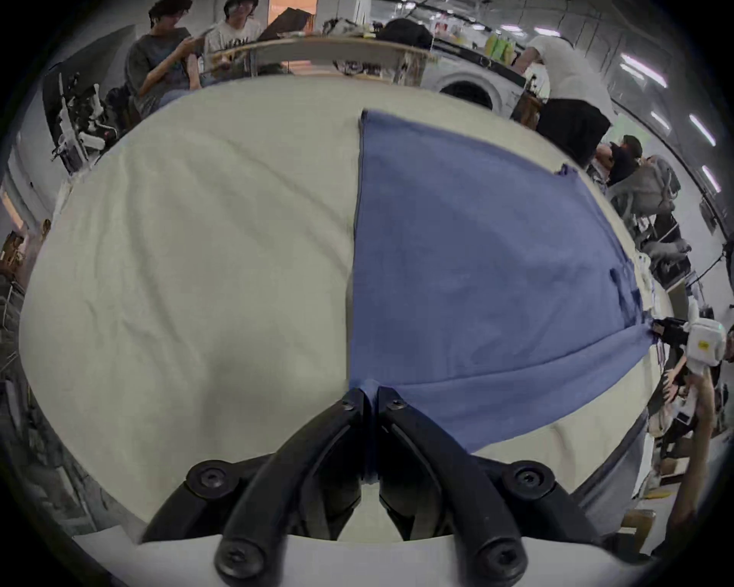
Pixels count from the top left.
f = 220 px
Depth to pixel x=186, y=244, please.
Approx. 13.7 centimeters
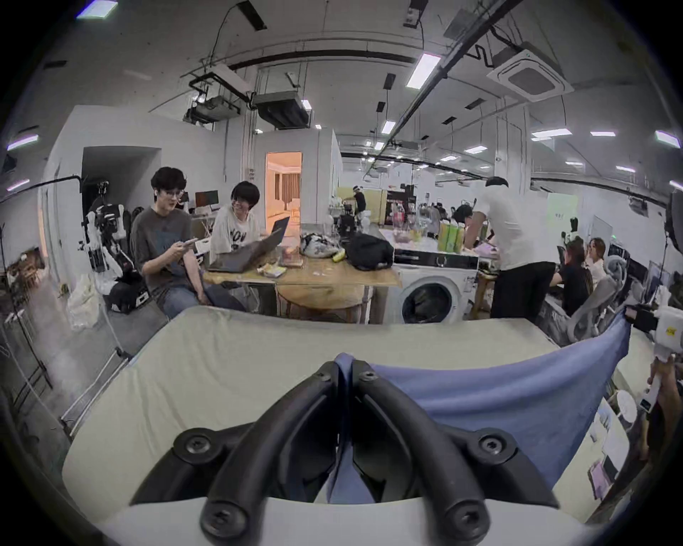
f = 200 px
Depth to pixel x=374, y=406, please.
Approx. 7.0 centimeters
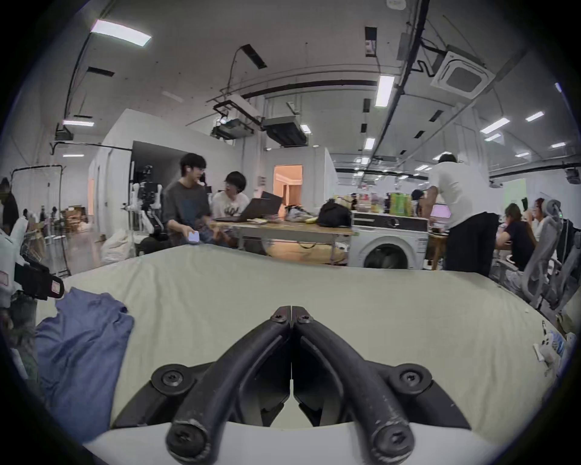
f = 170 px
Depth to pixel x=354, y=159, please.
Approx. 717.6 centimeters
